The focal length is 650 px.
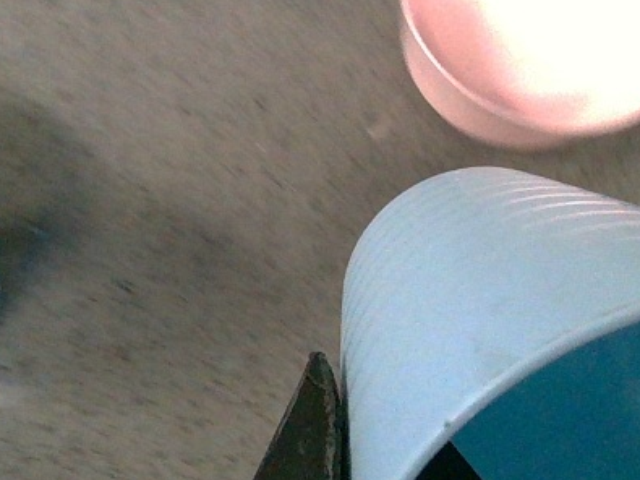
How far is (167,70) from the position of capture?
10.89 inches

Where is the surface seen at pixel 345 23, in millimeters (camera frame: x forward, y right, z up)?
(294, 12, 99)

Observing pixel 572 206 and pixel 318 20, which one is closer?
pixel 572 206

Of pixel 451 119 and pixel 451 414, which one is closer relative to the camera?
pixel 451 414

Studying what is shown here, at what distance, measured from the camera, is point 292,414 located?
82mm

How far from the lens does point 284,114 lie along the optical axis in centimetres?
27.7

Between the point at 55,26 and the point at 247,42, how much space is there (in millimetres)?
84

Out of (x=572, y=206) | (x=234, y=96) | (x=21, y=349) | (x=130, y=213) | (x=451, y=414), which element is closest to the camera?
(x=451, y=414)

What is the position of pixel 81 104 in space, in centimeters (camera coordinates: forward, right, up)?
(26.7, -10.1, 5.7)

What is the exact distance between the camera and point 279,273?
257 mm

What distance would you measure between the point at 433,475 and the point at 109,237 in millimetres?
206

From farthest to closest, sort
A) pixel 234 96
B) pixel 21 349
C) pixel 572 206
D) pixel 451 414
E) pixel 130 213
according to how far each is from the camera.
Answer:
pixel 234 96
pixel 130 213
pixel 21 349
pixel 572 206
pixel 451 414

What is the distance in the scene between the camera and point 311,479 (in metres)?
0.071

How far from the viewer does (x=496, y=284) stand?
0.077 m

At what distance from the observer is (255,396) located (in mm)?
242

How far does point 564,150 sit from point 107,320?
0.676 ft

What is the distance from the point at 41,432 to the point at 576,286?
21.5 centimetres

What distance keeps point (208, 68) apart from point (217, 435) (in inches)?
6.02

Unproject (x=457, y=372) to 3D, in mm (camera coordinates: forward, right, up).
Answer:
(68, 14, -14)

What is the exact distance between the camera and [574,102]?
28.3 cm

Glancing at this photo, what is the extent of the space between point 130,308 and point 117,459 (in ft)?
0.180

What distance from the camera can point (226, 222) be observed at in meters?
0.260

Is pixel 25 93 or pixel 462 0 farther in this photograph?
pixel 462 0
